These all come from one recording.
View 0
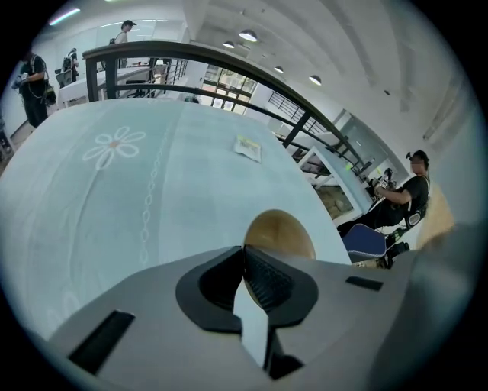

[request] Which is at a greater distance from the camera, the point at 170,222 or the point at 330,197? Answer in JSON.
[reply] {"estimate": "point at 330,197"}
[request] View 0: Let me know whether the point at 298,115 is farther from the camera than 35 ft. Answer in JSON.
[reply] {"estimate": false}
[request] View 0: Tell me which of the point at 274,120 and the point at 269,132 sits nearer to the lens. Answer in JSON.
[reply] {"estimate": "point at 269,132"}
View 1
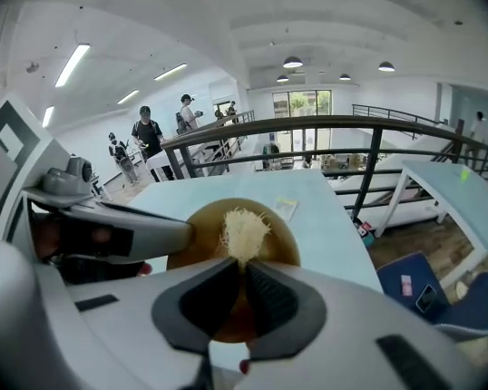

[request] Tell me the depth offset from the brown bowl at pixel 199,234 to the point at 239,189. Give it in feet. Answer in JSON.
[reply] {"estimate_ft": 1.7}
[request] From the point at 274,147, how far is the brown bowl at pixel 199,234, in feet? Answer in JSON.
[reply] {"estimate_ft": 21.7}
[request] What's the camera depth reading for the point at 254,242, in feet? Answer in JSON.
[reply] {"estimate_ft": 0.3}
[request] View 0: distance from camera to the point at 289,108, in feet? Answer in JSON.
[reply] {"estimate_ft": 15.9}
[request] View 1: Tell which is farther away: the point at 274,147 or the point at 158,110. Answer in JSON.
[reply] {"estimate": "point at 274,147"}
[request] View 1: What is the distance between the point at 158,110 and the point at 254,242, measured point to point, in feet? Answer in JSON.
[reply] {"estimate_ft": 19.8}
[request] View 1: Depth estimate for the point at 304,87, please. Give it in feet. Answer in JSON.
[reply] {"estimate_ft": 15.0}
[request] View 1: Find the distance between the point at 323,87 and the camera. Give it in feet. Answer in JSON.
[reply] {"estimate_ft": 14.5}
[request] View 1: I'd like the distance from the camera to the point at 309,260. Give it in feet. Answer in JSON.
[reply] {"estimate_ft": 1.0}
